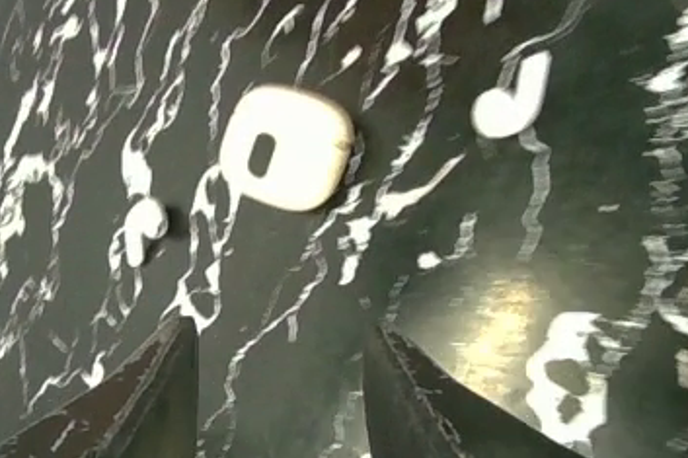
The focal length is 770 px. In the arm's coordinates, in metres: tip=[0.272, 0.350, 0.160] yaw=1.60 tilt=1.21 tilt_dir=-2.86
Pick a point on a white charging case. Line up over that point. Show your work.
White charging case: pixel (287, 141)
Where the gripper would land: (505, 378)
Offset right in the picture ≈ -0.066 m
Offset up in the picture ≈ 0.091 m
Picture right, in the arm's axes = (cos(yaw), sin(yaw)) = (cos(1.60), sin(1.60)) = (-0.029, 1.000)
Picture up, in the arm's axes = (-sin(yaw), cos(yaw)) = (-1.000, -0.029)
Move = offset right × picture right + offset up × picture up = -0.066 × (-0.029, 1.000) + 0.091 × (-1.000, -0.029) = (-0.089, -0.069) m
New position = tip + move = (0.272, 0.350) + (-0.089, -0.069) = (0.183, 0.281) m
Length of the move = √((-0.089)² + (-0.069)²) = 0.113 m
Lined up to begin with (within 0.02 m)? 0.113 ≥ 0.02, so no
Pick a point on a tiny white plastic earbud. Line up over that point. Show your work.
Tiny white plastic earbud: pixel (145, 227)
Where the gripper would land: (505, 378)
Offset right in the picture ≈ -0.156 m
Offset up in the picture ≈ 0.076 m
Picture right, in the arm's axes = (cos(yaw), sin(yaw)) = (cos(1.60), sin(1.60)) = (-0.029, 1.000)
Picture up, in the arm's axes = (-sin(yaw), cos(yaw)) = (-1.000, -0.029)
Move = offset right × picture right + offset up × picture up = -0.156 × (-0.029, 1.000) + 0.076 × (-1.000, -0.029) = (-0.071, -0.158) m
New position = tip + move = (0.272, 0.350) + (-0.071, -0.158) = (0.201, 0.192) m
Length of the move = √((-0.071)² + (-0.158)²) = 0.173 m
Lined up to begin with (within 0.02 m)? 0.173 ≥ 0.02, so no
